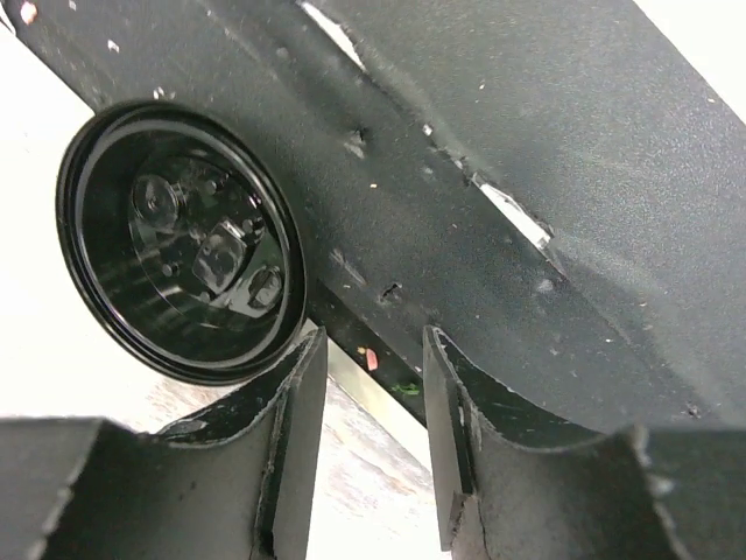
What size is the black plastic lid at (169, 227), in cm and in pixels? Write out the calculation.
Physical size ≈ 8.9 cm
Edge pixels: (99, 114), (257, 367)
Apparent size = √((257 - 99)² + (367 - 114)²) = 298 px
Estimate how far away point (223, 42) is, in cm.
13.2
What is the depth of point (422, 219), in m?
0.136
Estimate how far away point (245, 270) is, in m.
0.156
